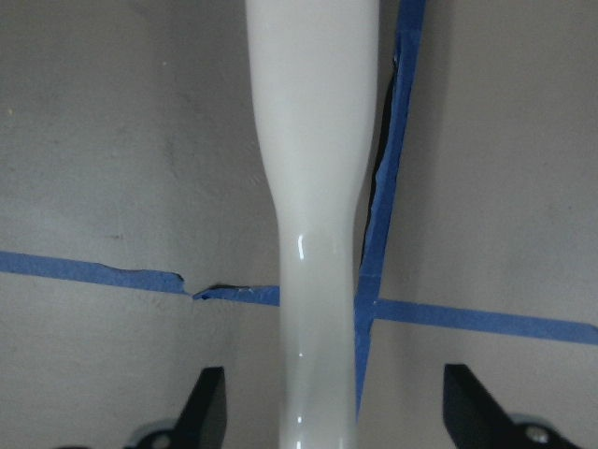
> Which of the surface at (563,225) and the surface at (287,277) is at the front, depth-wise?
For the surface at (563,225) versus the surface at (287,277), closer to the camera is the surface at (287,277).
> For this photo, is the surface at (188,64) or the surface at (123,378) closer to the camera?
The surface at (188,64) and the surface at (123,378) differ in depth, and the closer of them is the surface at (188,64).
> Please report the distance between the lens and the surface at (96,144). Report lengths in cm.
In camera coordinates, the surface at (96,144) has a depth of 18.6 centimetres.
> Compute the depth of the surface at (34,98) in camera coordinates. Report lengths in cm.
The scene depth at the surface at (34,98) is 18.3 centimetres.
> Does the surface at (91,133) fall at a range of less than 8 centimetres from the camera?
No
